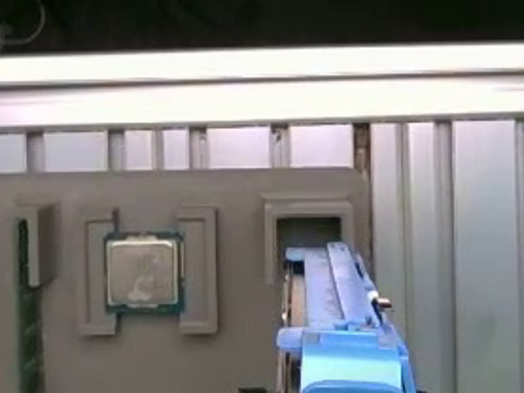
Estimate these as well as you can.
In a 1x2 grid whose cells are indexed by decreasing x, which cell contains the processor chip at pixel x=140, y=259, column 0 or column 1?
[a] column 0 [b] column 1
[b] column 1
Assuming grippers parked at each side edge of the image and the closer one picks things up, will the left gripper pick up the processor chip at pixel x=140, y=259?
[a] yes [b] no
[a] yes
